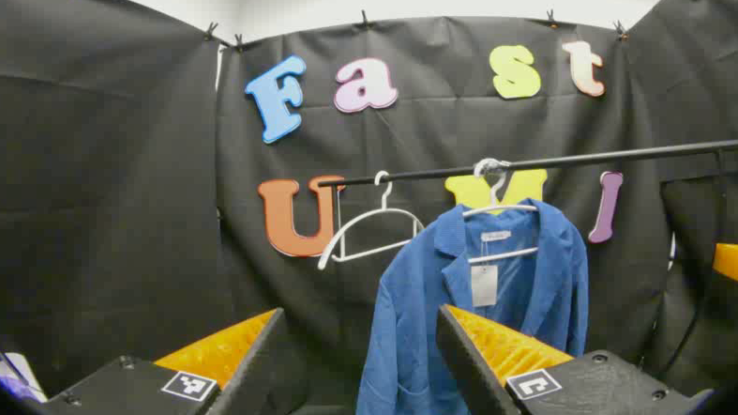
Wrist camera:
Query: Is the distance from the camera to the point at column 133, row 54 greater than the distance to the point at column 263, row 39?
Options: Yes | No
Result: No
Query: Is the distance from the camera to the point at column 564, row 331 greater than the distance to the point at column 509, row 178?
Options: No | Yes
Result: No
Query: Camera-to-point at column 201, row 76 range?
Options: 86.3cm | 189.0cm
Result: 86.3cm
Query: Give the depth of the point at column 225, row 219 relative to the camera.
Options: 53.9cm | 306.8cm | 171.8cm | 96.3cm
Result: 96.3cm
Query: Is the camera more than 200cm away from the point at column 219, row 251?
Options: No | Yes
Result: No
